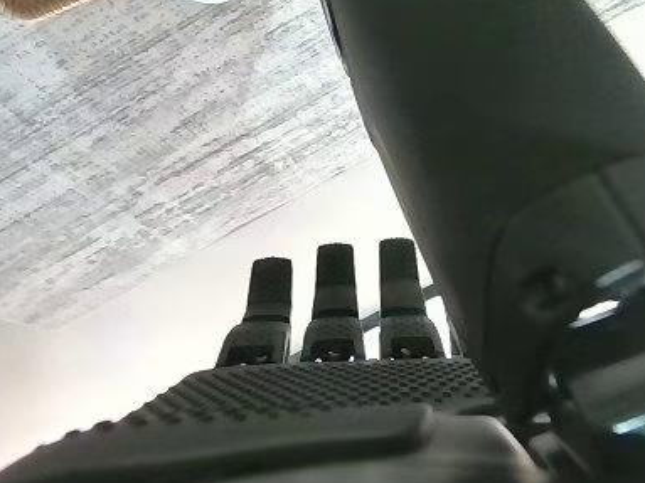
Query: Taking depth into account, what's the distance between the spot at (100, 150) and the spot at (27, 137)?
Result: 0.130 meters
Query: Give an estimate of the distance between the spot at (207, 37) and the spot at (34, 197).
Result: 0.522 meters
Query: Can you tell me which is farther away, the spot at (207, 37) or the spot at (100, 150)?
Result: The spot at (100, 150)
